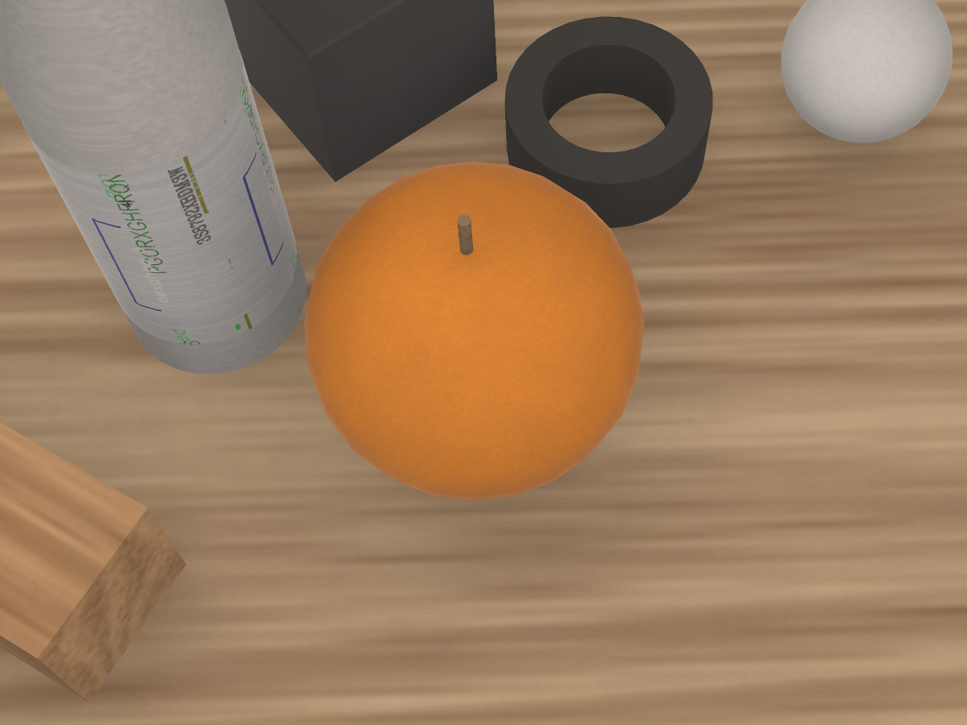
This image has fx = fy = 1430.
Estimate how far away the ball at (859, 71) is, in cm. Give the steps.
True span ≈ 3.8 cm
Opposite edges: (782, 71), (950, 71)
Span in the image = 950 − 782 = 168 px
Depth = focal length × true span ÷ span in the image = 1430 × 3.8 ÷ 168 = 32.3 cm
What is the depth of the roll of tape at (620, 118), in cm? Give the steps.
True span ≈ 5.2 cm
Opposite edges: (520, 55), (701, 169)
Span in the image = √((701 − 520)² + (169 − 55)²) = 214 px
Depth = focal length × true span ÷ span in the image = 1430 × 5.2 ÷ 214 = 34.7 cm
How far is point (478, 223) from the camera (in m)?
0.274
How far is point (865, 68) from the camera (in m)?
0.326
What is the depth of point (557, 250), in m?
0.274
